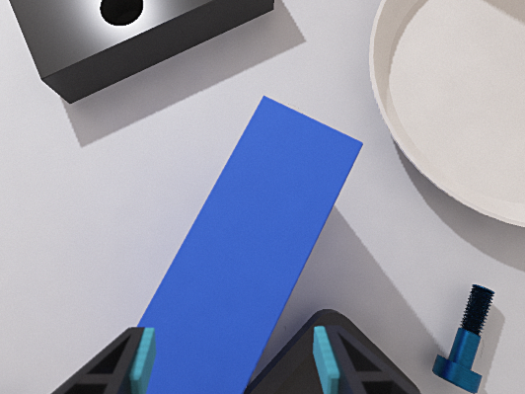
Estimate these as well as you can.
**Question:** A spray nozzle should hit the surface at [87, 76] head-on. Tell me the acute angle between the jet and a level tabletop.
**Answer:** about 0°

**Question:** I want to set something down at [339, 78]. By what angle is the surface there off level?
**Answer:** about 0°

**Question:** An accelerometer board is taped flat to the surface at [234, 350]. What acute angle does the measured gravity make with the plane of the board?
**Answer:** about 90°

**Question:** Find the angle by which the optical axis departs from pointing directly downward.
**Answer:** about 9°

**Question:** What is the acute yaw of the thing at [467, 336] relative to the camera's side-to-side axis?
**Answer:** about 66°

